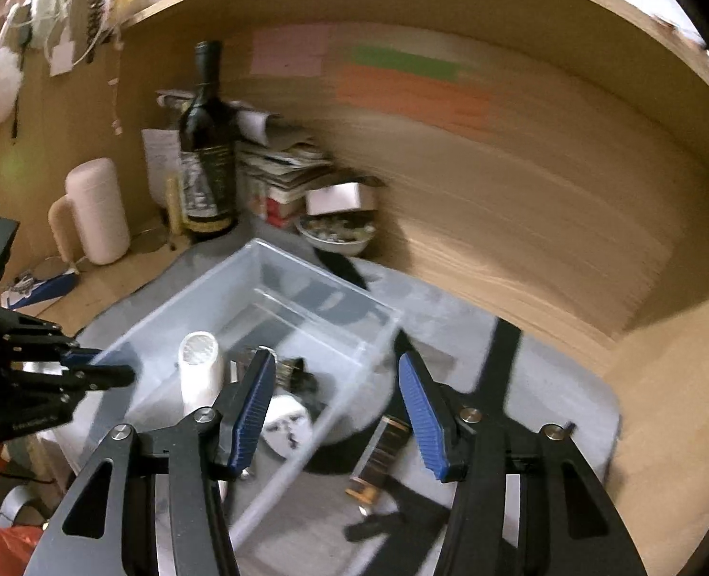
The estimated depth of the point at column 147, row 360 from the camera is 8.0 inches.
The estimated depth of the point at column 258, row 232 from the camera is 15.2 inches.
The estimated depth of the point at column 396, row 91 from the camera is 12.6 inches.
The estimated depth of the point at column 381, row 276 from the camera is 15.2 inches.
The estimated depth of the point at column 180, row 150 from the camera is 11.1 inches.
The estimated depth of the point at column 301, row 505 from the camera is 6.9 inches.
